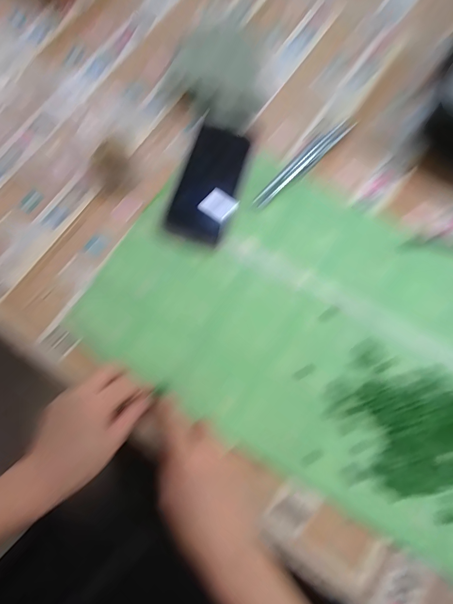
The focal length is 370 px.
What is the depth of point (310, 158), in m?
0.428
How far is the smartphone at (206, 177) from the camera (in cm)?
42.7
